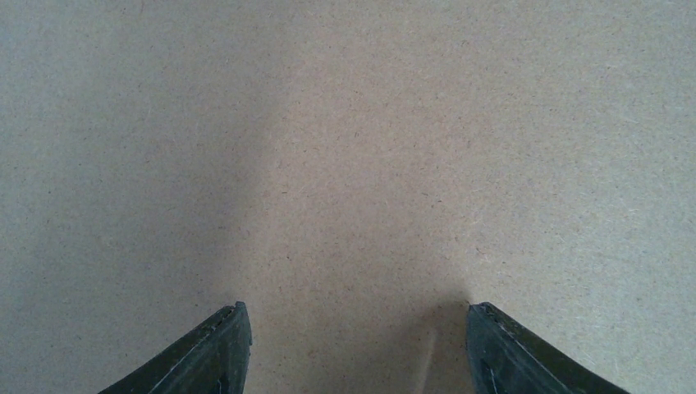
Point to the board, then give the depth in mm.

(345, 148), 108 mm

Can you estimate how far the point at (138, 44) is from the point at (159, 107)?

25 mm

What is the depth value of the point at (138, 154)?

114 mm

